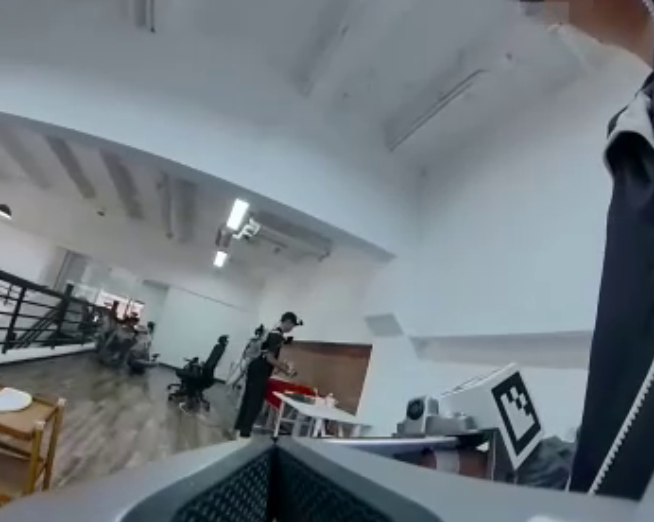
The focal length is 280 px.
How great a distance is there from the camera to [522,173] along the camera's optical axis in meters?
1.784

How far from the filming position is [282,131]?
7.381ft

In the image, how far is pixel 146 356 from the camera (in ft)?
15.341

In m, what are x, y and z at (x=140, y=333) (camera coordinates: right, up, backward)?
(-3.645, -1.382, -4.724)

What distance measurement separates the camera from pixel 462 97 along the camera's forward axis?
202.6 cm

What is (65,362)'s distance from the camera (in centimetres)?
300.8

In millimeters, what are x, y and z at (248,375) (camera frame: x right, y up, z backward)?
(-863, -1291, -2956)

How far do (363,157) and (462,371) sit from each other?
1895 millimetres

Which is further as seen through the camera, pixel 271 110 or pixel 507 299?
pixel 271 110

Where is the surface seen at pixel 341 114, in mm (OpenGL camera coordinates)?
(160, 1349, -2567)

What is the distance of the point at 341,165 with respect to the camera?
241.6cm

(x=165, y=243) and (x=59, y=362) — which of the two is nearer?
(x=59, y=362)

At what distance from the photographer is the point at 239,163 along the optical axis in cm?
199.6

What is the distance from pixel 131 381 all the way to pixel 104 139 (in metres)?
3.887

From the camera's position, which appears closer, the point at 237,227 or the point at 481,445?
the point at 481,445

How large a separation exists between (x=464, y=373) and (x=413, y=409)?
1860 millimetres

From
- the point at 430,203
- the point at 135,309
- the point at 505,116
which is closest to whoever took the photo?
the point at 505,116

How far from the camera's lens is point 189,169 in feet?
6.063

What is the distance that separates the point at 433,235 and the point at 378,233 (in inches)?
17.82

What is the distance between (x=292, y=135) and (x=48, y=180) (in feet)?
21.440

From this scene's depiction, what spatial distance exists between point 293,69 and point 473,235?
2019 mm

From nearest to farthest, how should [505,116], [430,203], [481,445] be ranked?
1. [481,445]
2. [505,116]
3. [430,203]

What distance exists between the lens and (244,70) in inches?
87.94
